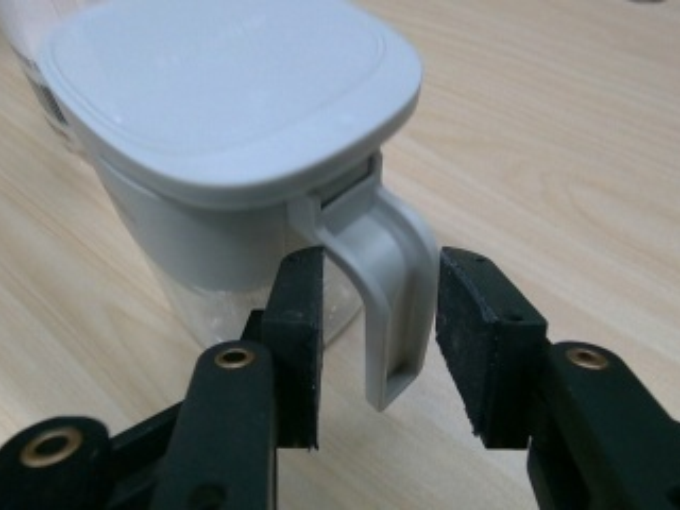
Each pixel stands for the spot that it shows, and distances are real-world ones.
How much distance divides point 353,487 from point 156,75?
14.0 centimetres

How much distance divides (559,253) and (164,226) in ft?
0.597

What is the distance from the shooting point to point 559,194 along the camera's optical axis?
0.785 ft

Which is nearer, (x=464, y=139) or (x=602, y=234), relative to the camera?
(x=602, y=234)

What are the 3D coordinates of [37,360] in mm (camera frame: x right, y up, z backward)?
(-121, -42, -184)

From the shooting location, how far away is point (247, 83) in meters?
0.102

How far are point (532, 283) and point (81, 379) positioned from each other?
0.193 m

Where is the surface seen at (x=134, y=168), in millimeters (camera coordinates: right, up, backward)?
(-40, 17, -90)

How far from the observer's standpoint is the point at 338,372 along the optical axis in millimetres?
182

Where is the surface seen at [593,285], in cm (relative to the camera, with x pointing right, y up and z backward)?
(11.4, -1.4, -20.7)

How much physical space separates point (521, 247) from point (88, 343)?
196 millimetres

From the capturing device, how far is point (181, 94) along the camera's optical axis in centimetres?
9.9

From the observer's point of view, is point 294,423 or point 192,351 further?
point 192,351

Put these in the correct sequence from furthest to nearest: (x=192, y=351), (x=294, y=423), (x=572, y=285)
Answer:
(x=572, y=285)
(x=192, y=351)
(x=294, y=423)

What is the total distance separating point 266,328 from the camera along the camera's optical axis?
0.073 m

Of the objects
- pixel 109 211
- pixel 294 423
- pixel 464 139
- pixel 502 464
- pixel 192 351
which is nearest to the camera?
pixel 294 423

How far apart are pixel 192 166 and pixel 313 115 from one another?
0.027 meters

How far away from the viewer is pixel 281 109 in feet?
0.318

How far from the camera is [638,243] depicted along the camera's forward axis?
0.724 ft

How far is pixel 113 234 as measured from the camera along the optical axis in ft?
0.723

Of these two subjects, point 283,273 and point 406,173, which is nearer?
point 283,273

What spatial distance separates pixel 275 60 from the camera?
10.7 cm

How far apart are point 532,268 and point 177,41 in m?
0.173
